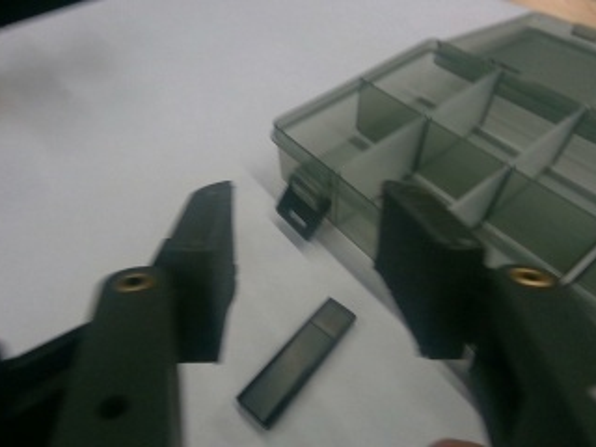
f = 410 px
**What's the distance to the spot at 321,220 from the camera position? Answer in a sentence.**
It's 202 millimetres away.

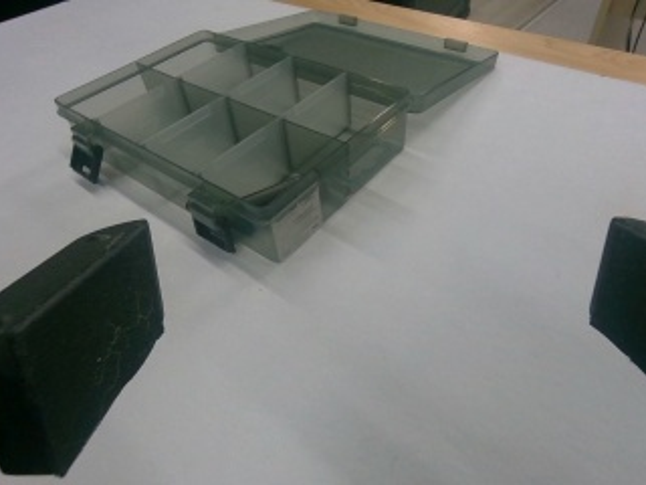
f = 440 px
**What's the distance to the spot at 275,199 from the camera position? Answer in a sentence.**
It's 208 millimetres away.

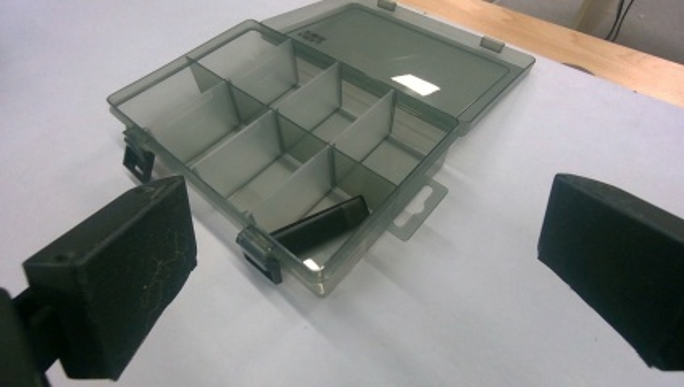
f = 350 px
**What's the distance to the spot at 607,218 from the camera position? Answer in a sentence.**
It's 72 millimetres away.

